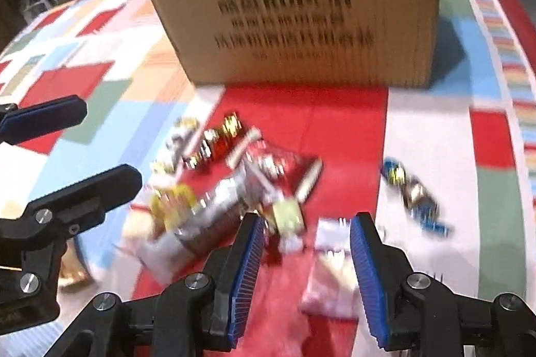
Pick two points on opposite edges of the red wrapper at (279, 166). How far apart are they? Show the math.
Actual size ≈ 5.6 cm
Edges: (245, 151), (314, 182)
Size in pixels = √((314 − 245)² + (182 − 151)²) = 76 px
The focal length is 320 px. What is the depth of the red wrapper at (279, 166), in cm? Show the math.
Distance = focal length × actual size / size in pixels = 320 × 5.6 / 76 = 23.6 cm
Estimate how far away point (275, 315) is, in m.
0.172
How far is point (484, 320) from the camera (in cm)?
6.4
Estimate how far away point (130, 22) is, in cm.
48.2
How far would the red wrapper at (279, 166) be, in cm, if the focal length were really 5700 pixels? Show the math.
Distance = focal length × actual size / size in pixels = 5700 × 5.6 / 76 = 420.0 cm
